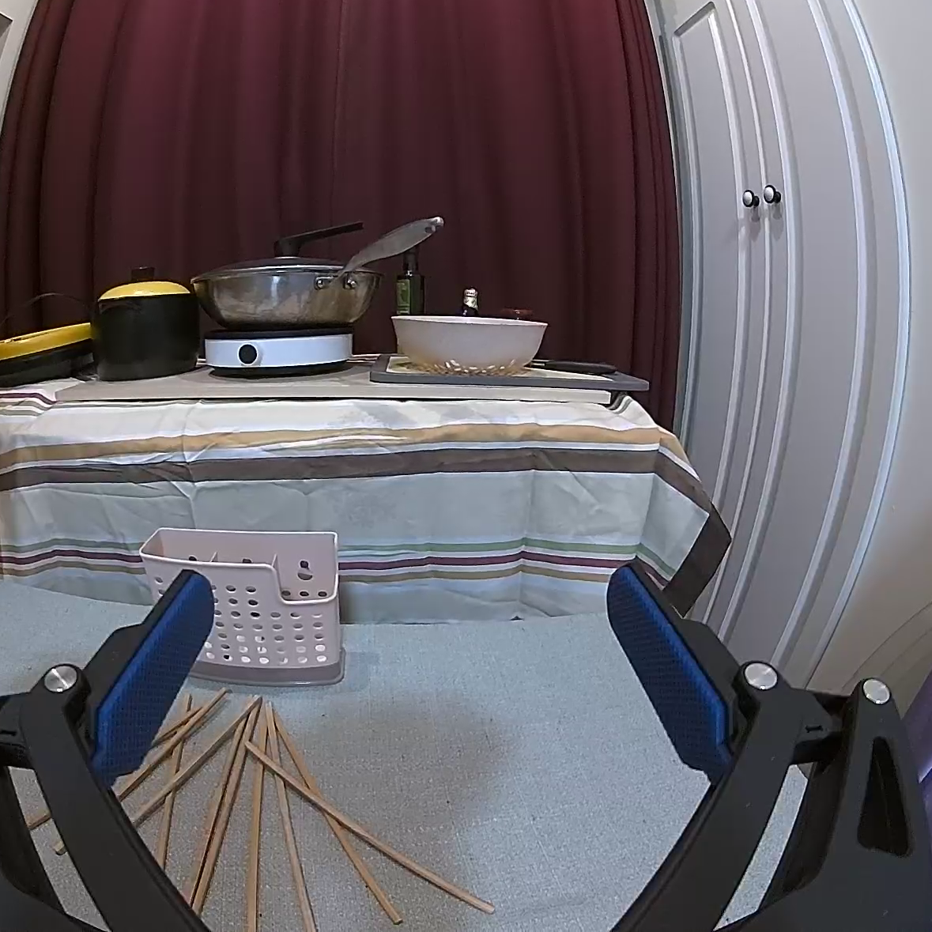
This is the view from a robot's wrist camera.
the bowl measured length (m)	0.207
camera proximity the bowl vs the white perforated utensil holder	white perforated utensil holder
